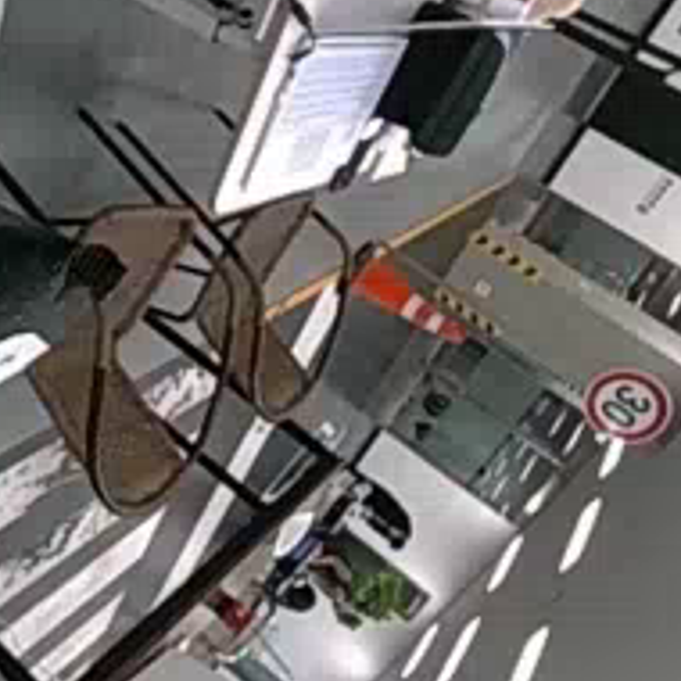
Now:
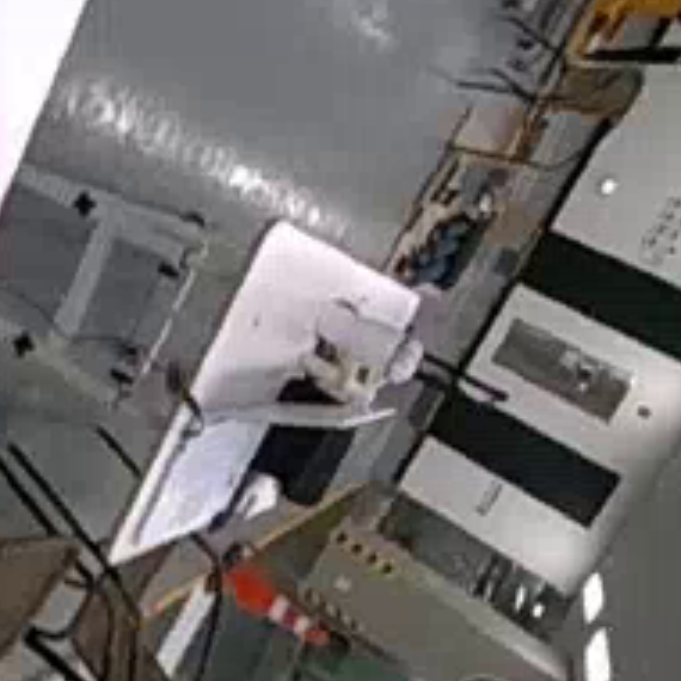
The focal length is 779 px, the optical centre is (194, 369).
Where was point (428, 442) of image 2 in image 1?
[588, 135]
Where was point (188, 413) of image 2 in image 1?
[296, 29]
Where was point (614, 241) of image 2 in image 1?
out of view
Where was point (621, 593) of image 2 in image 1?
out of view
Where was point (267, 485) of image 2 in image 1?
[396, 138]
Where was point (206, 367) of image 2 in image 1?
out of view
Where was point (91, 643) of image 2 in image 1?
[214, 319]
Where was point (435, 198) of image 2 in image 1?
out of view
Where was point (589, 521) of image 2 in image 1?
out of view
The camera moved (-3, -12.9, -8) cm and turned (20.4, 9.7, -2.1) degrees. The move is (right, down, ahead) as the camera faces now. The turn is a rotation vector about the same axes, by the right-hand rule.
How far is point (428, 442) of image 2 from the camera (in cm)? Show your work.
Same point in image 1: (588, 135)
Lens distortion: small
Corrected for the turn = (588, 135) rotated by (-20.4, -9.7, 2.1) degrees = (425, 436)
Shift in y = 436 − 442 = -6 px, too small to triangulate
Estimated depth ≈ 984.4 cm
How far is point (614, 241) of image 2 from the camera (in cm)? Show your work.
Same point in image 1: out of view, so can't triangulate
Estimated depth ≈ 872.4 cm
